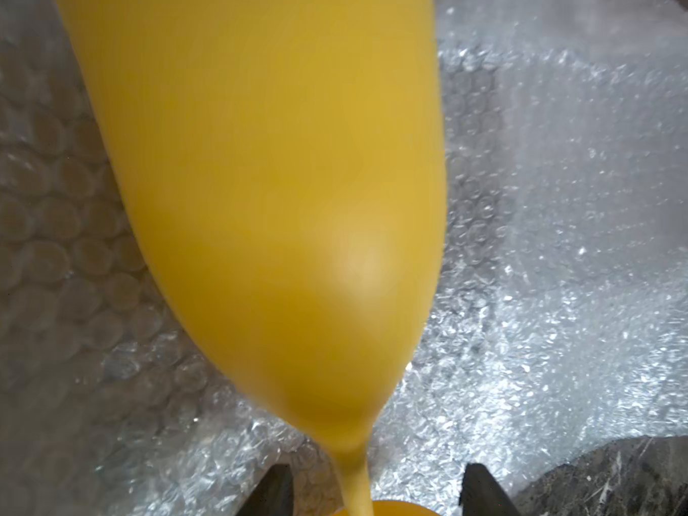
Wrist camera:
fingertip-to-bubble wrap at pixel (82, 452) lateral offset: Left by 0.09 m.
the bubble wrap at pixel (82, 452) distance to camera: 0.11 m.
